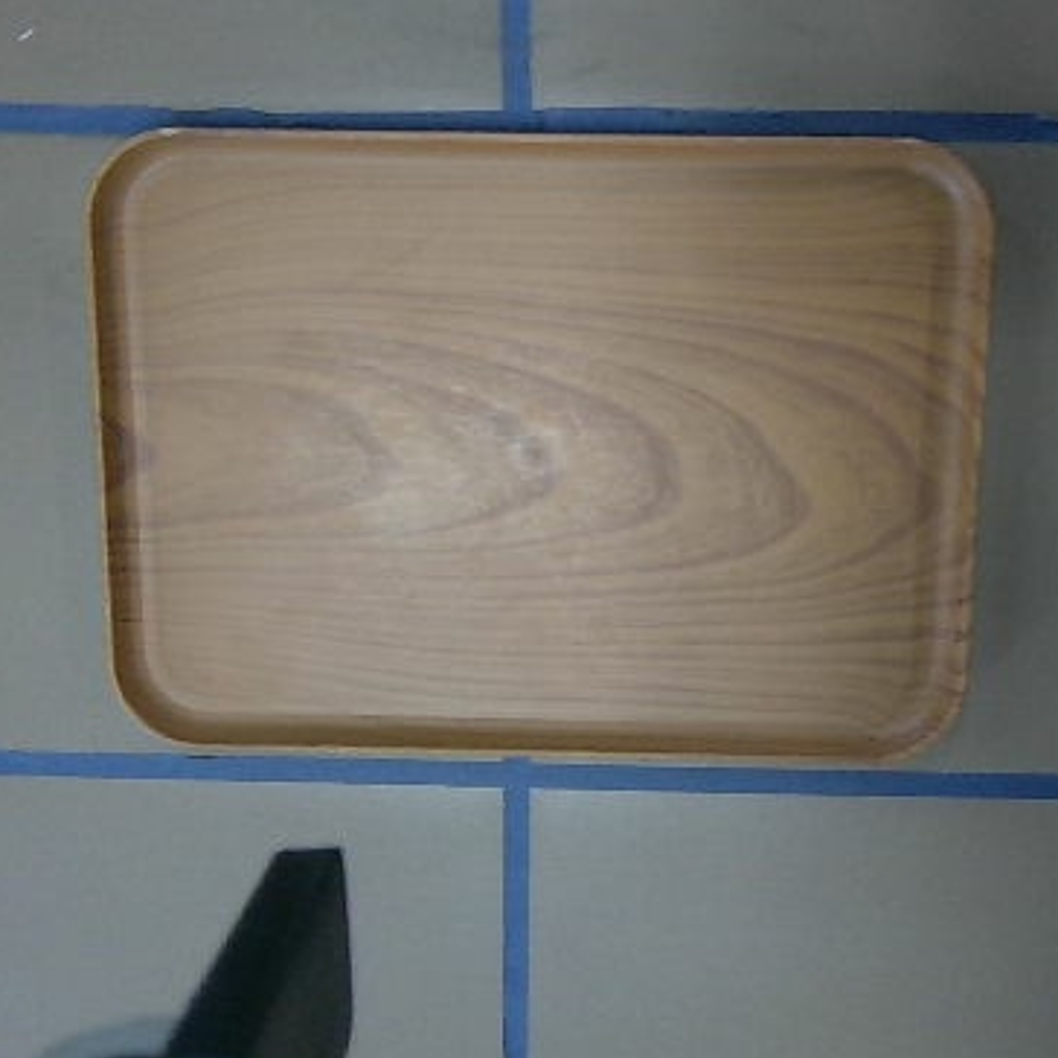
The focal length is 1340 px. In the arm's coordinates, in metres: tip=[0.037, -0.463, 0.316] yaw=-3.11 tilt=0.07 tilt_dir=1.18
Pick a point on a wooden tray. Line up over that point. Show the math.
Wooden tray: at (515, 446)
Spot straight below the gripper: (705, 403)
Error right in the image ≈ -0.068 m
Error up in the image ≈ -0.015 m
Image right, in the arm's axes = (cos(yaw), sin(yaw)) = (cos(-3.11), sin(-3.11)) = (-1.000, -0.032)
Image up, in the arm's axes = (-sin(yaw), cos(yaw)) = (0.032, -1.000)
Move = error right × image right + error up × image up = -0.068 × (-1.000, -0.032) + (-0.015) × (0.032, -1.000) = (0.068, 0.017) m
Target = tip + move = (0.037, -0.463) + (0.068, 0.017) = (0.105, -0.446) m
Length of the move = √(0.068² + 0.017²) = 0.070 m
Already lined up (within 0.02 m)? 0.070 ≥ 0.02, so no
